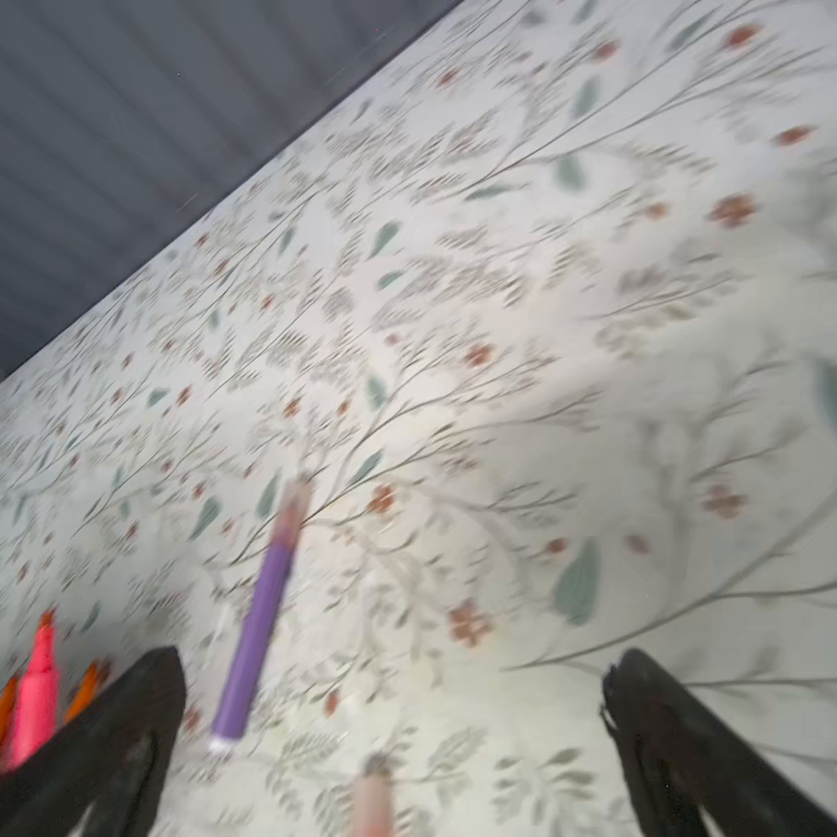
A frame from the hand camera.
Operator: sideways move needed to align with the purple pen?
Robot: Left by 73 mm.
Operator: How far must you still advance to be level with the purple pen?
Robot: ~112 mm.
